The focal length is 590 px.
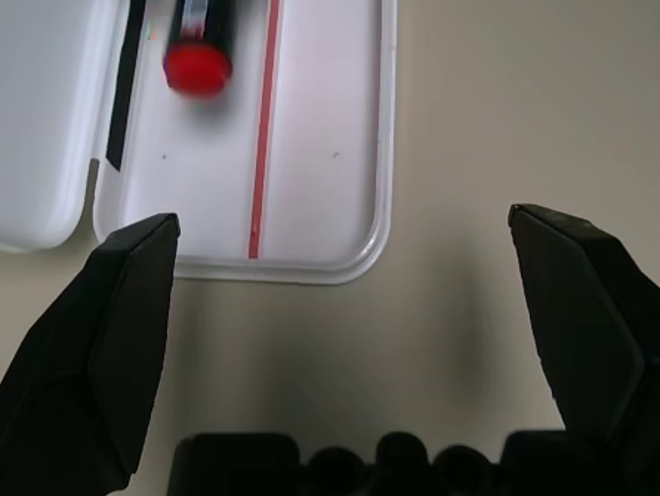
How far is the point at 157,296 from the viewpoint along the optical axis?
0.362 ft

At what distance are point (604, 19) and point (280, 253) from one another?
0.406ft

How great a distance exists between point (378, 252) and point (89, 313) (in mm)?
97

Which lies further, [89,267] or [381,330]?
[381,330]

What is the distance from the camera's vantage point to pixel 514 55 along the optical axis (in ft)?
0.594

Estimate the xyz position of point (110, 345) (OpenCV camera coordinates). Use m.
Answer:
(-0.033, 0.014, 0.086)

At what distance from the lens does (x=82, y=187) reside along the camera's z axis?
0.172 m

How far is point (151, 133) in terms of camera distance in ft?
0.599

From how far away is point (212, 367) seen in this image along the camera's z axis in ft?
0.550

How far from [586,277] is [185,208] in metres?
0.120

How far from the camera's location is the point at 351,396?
163 millimetres

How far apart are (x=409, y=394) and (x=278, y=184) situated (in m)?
0.071

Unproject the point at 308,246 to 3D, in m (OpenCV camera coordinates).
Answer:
(-0.006, -0.001, 0.171)

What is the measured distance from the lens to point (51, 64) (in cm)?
16.7

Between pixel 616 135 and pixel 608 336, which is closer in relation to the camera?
pixel 608 336

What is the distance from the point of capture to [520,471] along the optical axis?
64mm

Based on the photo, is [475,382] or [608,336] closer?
[608,336]

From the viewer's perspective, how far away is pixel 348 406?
162 mm

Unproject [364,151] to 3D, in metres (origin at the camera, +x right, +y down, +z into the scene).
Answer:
(0.010, -0.029, 0.177)

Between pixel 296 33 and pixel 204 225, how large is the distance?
0.230 feet
